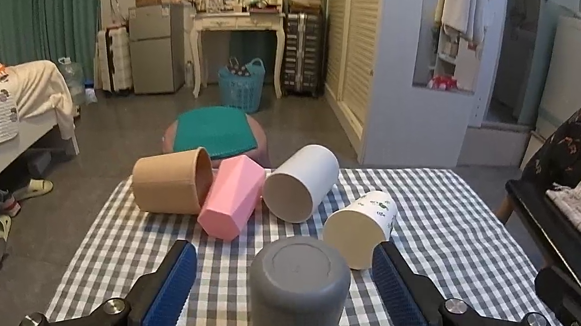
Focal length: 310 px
What's the spatial distance between the pink faceted cup near (231,203) and the tan cup near (172,185) (mm)? Reply in plain English.
Answer:
roughly 75 millimeters
Would a 40 millimeters slot accommodate the white cup near (301,189) widthwise?
Answer:
nope
Can you see whether the green cushion or the checked tablecloth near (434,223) is farther from the camera? Reply in plain English.
Answer:
The green cushion is further.
How much distance separates the camera from the grey cup near (298,302) (mm)? Reply in plain English.
Answer:
About 170 millimeters from the camera.
Guess the length of the white cup near (301,189). [mm] Reply in plain English.
Answer:
close to 115 millimeters
